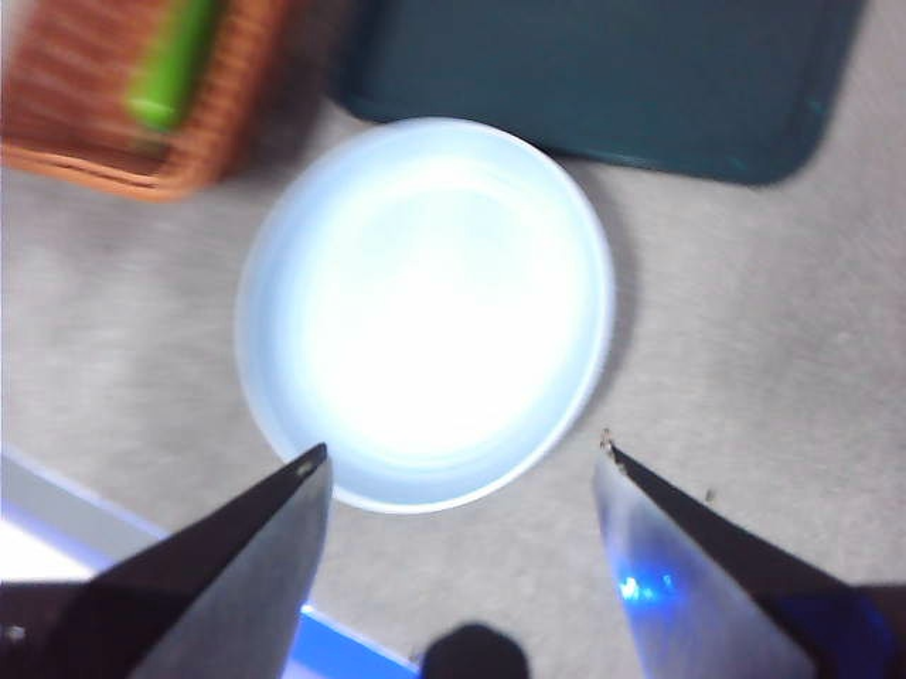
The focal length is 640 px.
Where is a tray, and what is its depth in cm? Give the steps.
Pixel: (609, 78)
Edges: (333, 93), (837, 93)
Span in pixels = 837 - 333 = 504 px
Physical span ≈ 26.3 cm
Distance from the camera = focal length × physical span / span in pixels = 640 × 26.3 / 504 = 33.4 cm
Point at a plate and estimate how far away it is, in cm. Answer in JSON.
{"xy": [426, 313], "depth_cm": 34.2}
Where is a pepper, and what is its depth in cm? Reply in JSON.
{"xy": [174, 64], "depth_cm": 38.0}
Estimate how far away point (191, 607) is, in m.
0.075
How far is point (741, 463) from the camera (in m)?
0.283
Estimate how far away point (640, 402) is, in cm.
30.0
